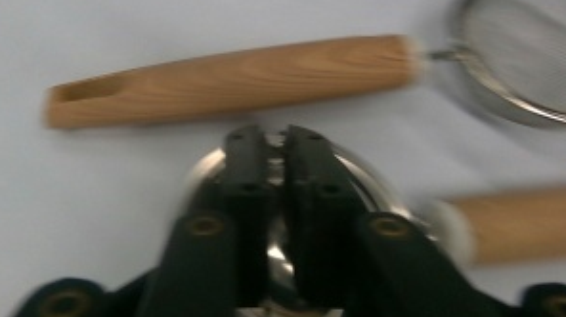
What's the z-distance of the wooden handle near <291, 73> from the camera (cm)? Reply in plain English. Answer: Looks like 13.0 cm.
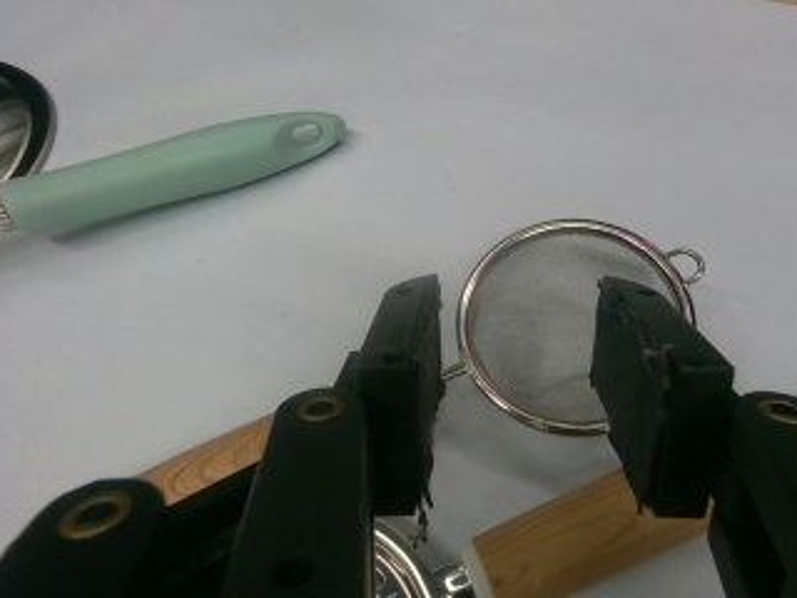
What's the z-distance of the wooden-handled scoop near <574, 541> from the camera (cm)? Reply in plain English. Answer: Looks like 13.7 cm.
